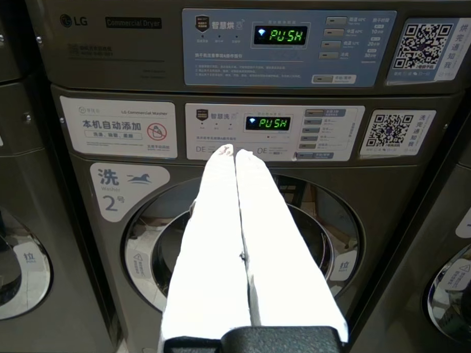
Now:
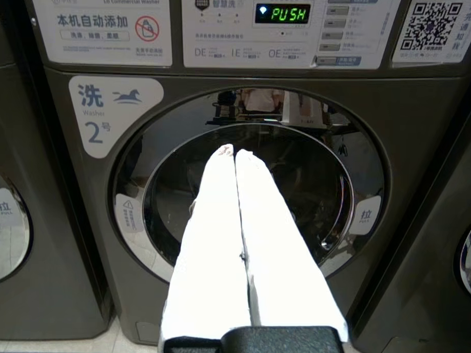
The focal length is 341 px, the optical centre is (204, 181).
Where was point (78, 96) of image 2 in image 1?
[98, 177]
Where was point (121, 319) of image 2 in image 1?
[128, 343]
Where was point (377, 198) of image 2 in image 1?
[354, 252]
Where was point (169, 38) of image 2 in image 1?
[174, 139]
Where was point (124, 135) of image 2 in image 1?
[136, 205]
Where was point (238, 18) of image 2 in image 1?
[231, 126]
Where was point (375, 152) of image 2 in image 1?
[349, 218]
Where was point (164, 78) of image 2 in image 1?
[170, 166]
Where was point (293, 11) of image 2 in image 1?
[277, 121]
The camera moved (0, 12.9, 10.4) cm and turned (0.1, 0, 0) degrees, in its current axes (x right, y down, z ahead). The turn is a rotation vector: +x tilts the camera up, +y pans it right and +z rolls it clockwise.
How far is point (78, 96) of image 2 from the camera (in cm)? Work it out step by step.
Same point in image 1: (98, 177)
Lens distortion: small
Corrected for the turn = (98, 177) rotated by (-0.1, 0, 0) degrees = (98, 178)
Shift in y = 178 − 96 = 82 px
Pixels from centre = 178 − 181 = -3 px
Depth = (focal length × move down − pixels from centre × move ahead) ÷ shift = (341 × 12.9 − (-3) × 10.4) ÷ 82 = (4398.9 − (-31.2)) ÷ 82 = 4430.1 ÷ 82 = 54.0 cm
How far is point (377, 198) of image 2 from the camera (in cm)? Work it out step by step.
Same point in image 1: (354, 252)
Lens distortion: small
Corrected for the turn = (354, 252) rotated by (-0.1, 0, 0) degrees = (354, 253)
Shift in y = 253 − 198 = 55 px
Pixels from centre = 253 − 181 = 72 px
Depth = (focal length × move down − pixels from centre × move ahead) ÷ shift = (341 × 12.9 − 72 × 10.4) ÷ 55 = (4398.9 − 748.8) ÷ 55 = 3650.1 ÷ 55 = 66.4 cm
